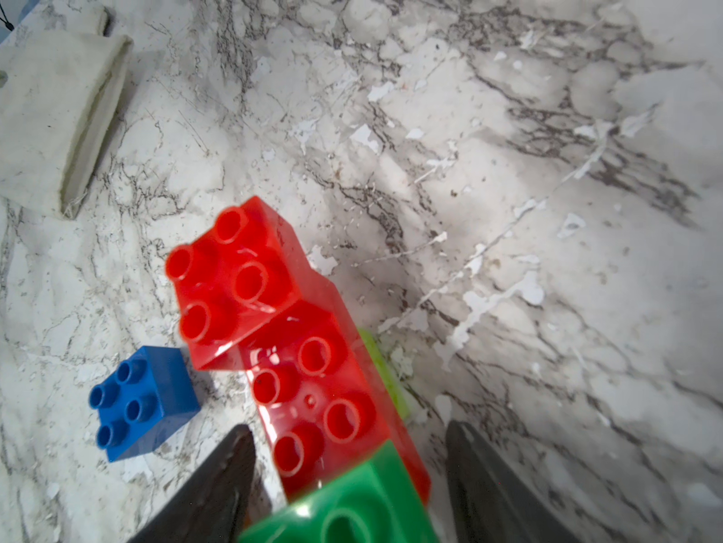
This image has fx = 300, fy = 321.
[request] For my depth test, please say which of the spot at (48,312) and the spot at (631,121) is the farther object.
[1] the spot at (48,312)
[2] the spot at (631,121)
[reply] 1
[request] From the camera, how far is the spot at (170,105)?
[1] 5 cm
[2] 19 cm
[3] 8 cm
[4] 12 cm
[reply] 2
[request] From this vantage point, how far off is the spot at (411,150)?
[1] 9 cm
[2] 13 cm
[3] 20 cm
[reply] 2
[request] Next, the distance between the spot at (519,104) and the spot at (642,158).
[1] 1 cm
[2] 2 cm
[3] 5 cm
[reply] 3
[request] Range to the spot at (539,237)?
[1] 11 cm
[2] 6 cm
[3] 3 cm
[4] 21 cm
[reply] 1
[request] From this vantage point, how far off is the spot at (642,158)?
[1] 11 cm
[2] 7 cm
[reply] 1
[request] Depth of the spot at (519,104) from the viewer?
[1] 7 cm
[2] 4 cm
[3] 13 cm
[4] 2 cm
[reply] 3
